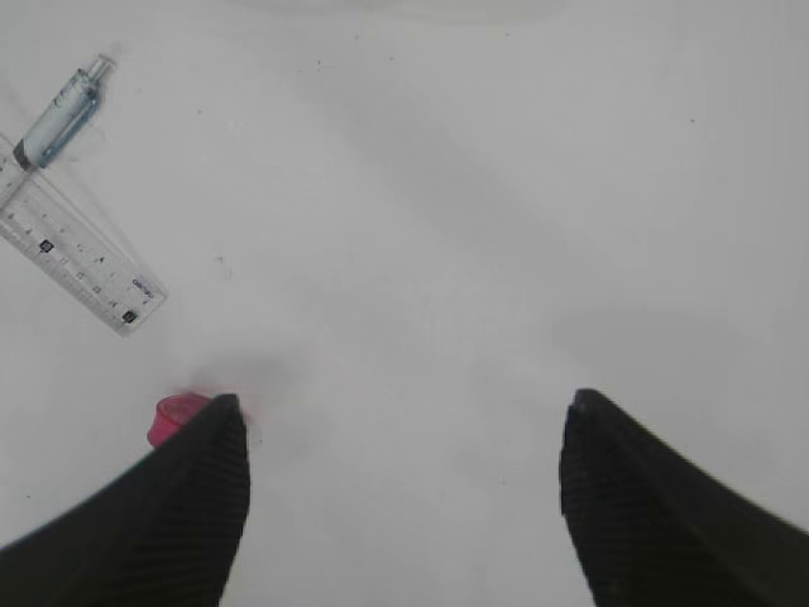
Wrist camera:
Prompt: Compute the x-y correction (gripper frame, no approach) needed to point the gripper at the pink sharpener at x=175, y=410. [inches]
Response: left 4.1 inches and down 4.2 inches

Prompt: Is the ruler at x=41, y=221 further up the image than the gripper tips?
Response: yep

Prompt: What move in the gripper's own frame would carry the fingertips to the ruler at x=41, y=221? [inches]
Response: left 6.7 inches, down 1.0 inches and forward 7.5 inches

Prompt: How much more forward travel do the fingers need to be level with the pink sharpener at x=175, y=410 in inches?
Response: 5.8 inches

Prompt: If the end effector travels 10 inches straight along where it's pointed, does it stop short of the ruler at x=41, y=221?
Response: nope

